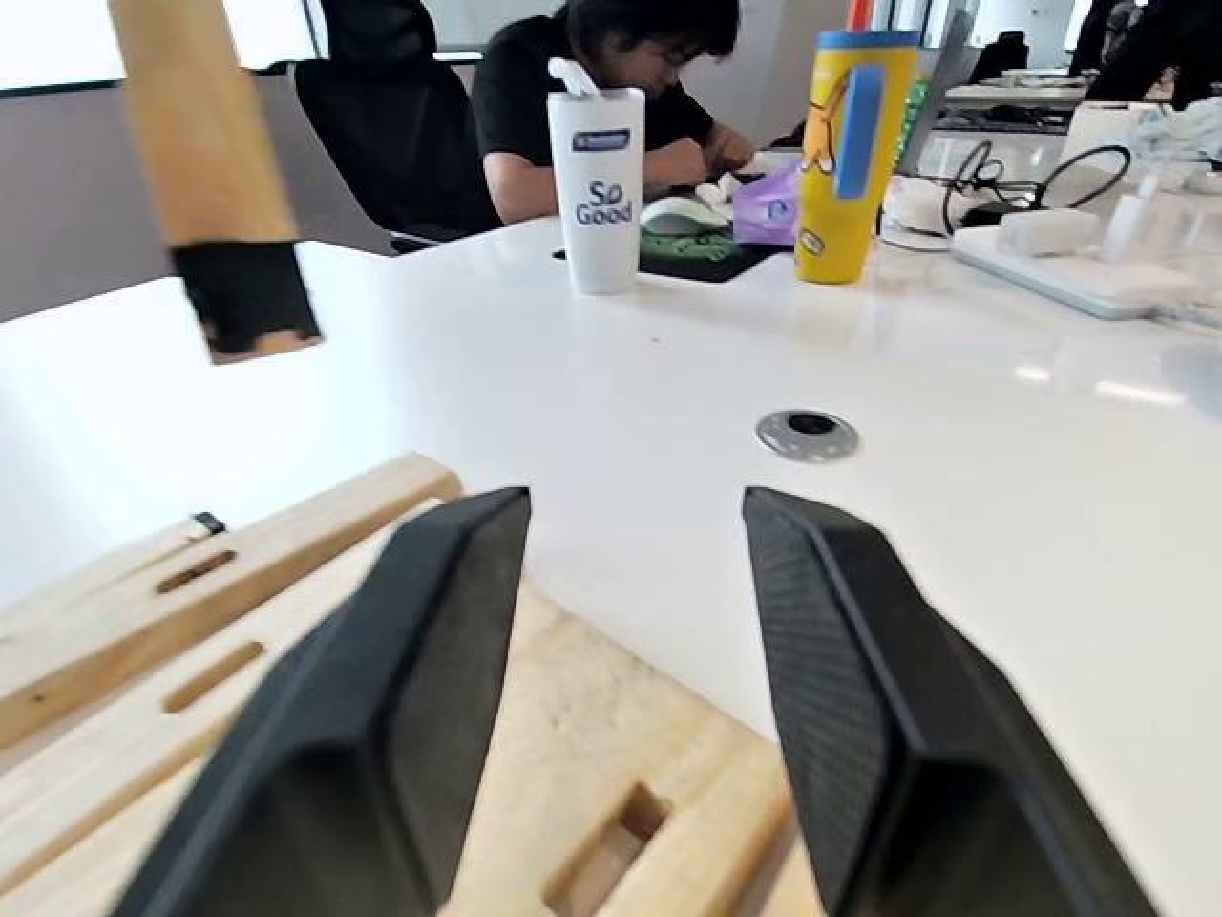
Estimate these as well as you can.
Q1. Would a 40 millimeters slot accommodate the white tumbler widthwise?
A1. no

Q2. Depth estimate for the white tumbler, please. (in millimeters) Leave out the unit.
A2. 498

